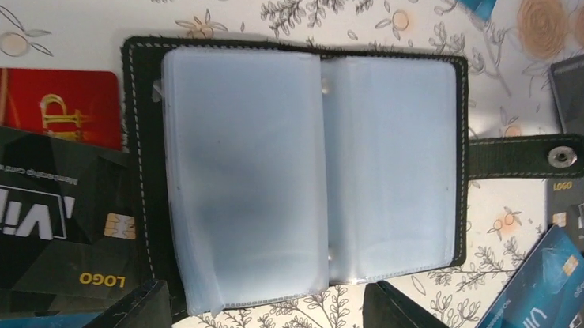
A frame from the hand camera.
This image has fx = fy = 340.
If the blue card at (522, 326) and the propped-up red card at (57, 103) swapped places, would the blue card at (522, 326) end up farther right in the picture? no
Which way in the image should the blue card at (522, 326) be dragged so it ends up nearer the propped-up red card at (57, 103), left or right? left
